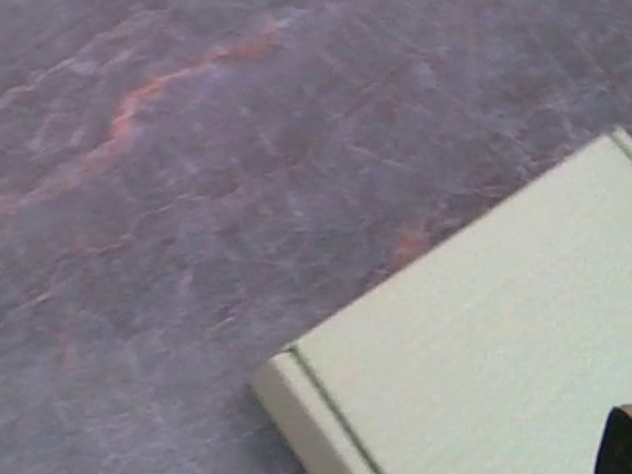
What distance is the spot at (355, 184) from the camera at?
(A) 3.3 cm (B) 28.5 cm (C) 13.9 cm (D) 6.7 cm
-> B
From the camera's point of view, is the spot at (103, 459) more than 40 cm away?
(A) Yes (B) No
-> B
What distance is the spot at (324, 394) from the camera at?
(A) 36.2 cm (B) 21.2 cm
-> B
I'd like to know how much farther the spot at (422, 64) is than the spot at (530, 322) from where the camera is.
(A) 8.0 cm (B) 14.8 cm (C) 4.3 cm (D) 2.3 cm
-> A
Give me the range from the camera to the spot at (613, 359).
(A) 24.0 cm (B) 12.6 cm
-> A
Can you tell if the spot at (160, 330) is more than 20 cm away from the camera?
(A) No (B) Yes
-> B
Please determine how far apart the spot at (355, 184) and the spot at (160, 330) are.
(A) 5.4 cm (B) 9.1 cm
-> B
For the log: distance between the spot at (324, 394) and the spot at (422, 64)?
(A) 16.0 cm (B) 25.1 cm
-> A
